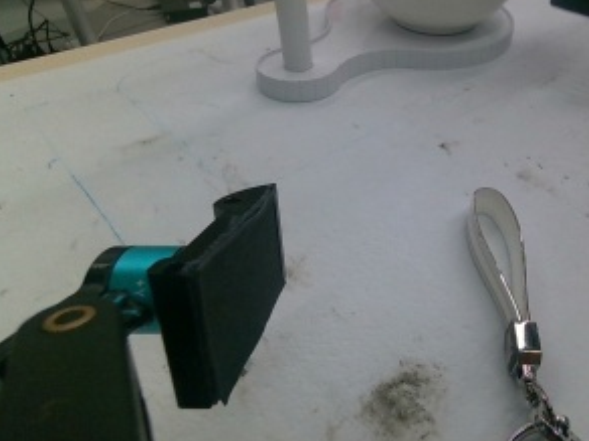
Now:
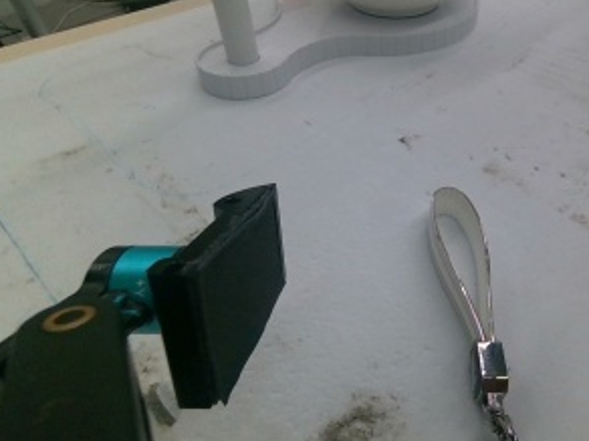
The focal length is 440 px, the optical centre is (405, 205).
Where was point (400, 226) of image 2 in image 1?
[441, 221]
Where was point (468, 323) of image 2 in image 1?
[505, 306]
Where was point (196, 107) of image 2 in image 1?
[255, 107]
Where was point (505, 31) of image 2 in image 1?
[537, 51]
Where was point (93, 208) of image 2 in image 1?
[168, 190]
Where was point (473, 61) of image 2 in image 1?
[507, 77]
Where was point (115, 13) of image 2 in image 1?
[158, 20]
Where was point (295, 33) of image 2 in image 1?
[345, 45]
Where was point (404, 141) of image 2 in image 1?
[444, 147]
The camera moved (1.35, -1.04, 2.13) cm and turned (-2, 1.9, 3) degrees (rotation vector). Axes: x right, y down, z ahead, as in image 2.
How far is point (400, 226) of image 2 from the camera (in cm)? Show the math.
Same point in image 1: (441, 221)
Lens distortion: small
With the camera's turn undone = (441, 221) rotated by (2, -1.9, -3) degrees = (427, 204)
Shift in x = 427 − 400 = 27 px
Pixels from centre = 427 − 405 = 22 px
Depth = (focal length × move right − pixels from centre × move ahead) / shift = (440 × 1.35 − 22 × 2.13) / 27 = (594 − 46.86) / 27 = 547.14 / 27 = 20.3 cm
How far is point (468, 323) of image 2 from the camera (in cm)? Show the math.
Same point in image 1: (505, 306)
Lens distortion: small
With the camera's turn undone = (505, 306) rotated by (2, -1.9, -3) degrees = (494, 284)
Shift in y = 284 − 323 = -39 px
Pixels from centre = 284 − 205 = 79 px
Depth = (focal length × move down − pixels from centre × move ahead) / shift = (440 × (-1.04) − 79 × 2.13) / (-39) = (-457.6 − 168.27) / (-39) = -625.87 / (-39) = 16.0 cm
